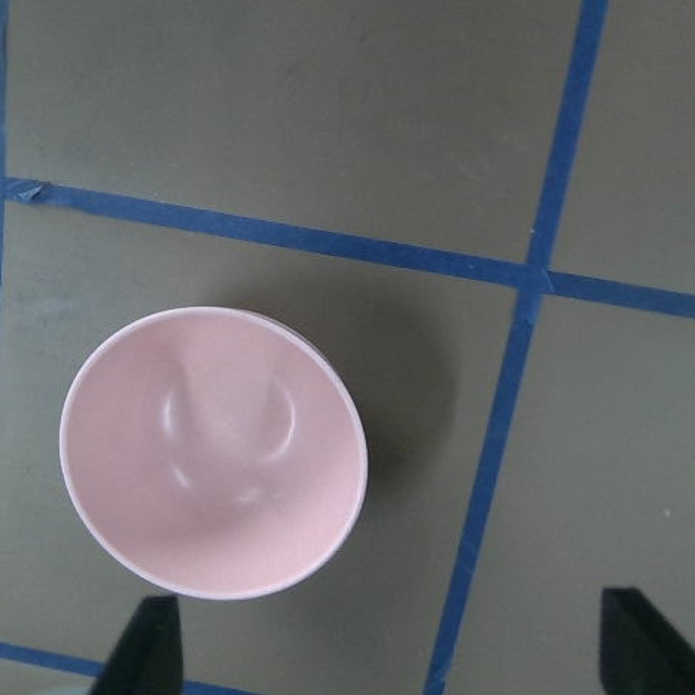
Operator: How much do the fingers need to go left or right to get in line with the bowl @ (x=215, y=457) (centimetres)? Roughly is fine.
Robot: 7 centimetres to the left
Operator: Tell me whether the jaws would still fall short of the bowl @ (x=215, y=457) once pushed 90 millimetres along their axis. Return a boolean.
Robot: True
